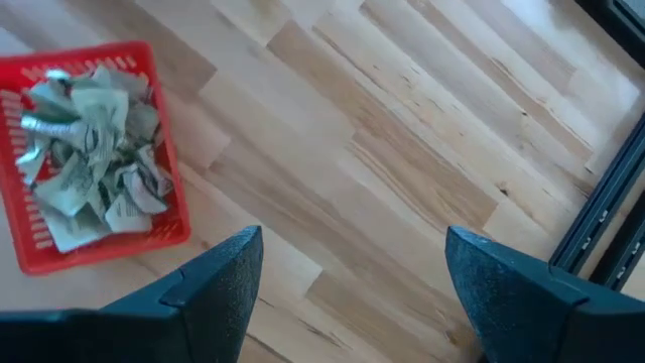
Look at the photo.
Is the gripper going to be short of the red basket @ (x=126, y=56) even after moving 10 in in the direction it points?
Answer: No.
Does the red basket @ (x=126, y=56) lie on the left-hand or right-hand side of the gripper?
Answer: Left.
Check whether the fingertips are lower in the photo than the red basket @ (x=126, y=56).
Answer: Yes.
